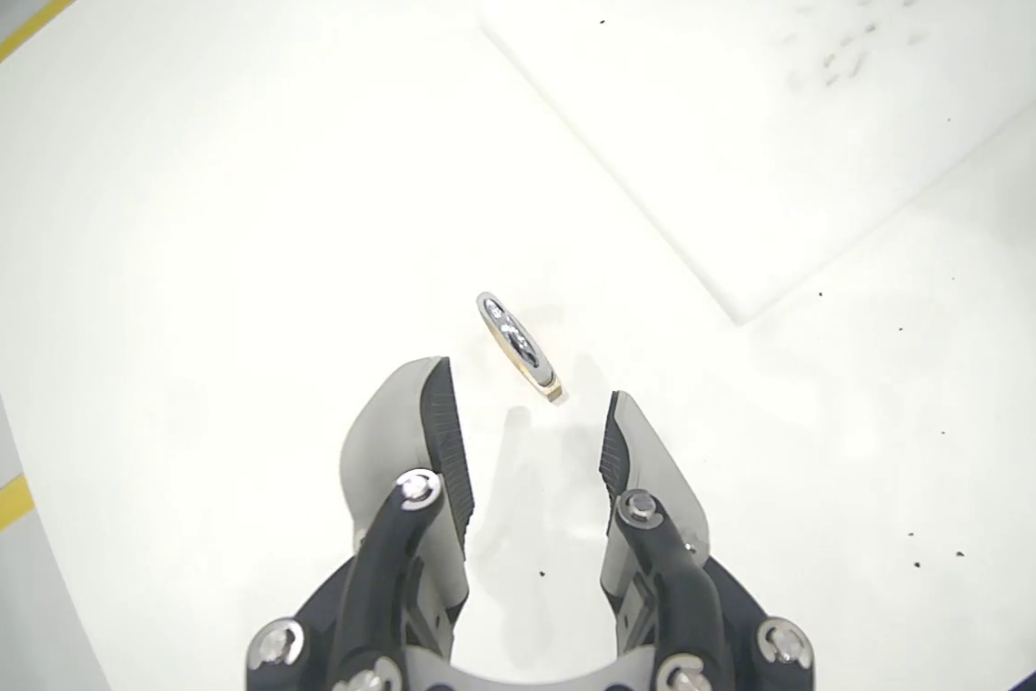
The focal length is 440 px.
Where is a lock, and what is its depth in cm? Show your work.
Pixel: (518, 348)
Edges: (479, 294), (558, 396)
Span in pixels = √((558 - 479)² + (396 - 294)²) = 129 px
True span ≈ 5.4 cm
Distance from the camera = focal length · true span / span in pixels = 440 · 5.4 / 129 = 18.4 cm
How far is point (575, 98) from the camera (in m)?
0.200
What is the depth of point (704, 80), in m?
0.195
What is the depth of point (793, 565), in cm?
18.4
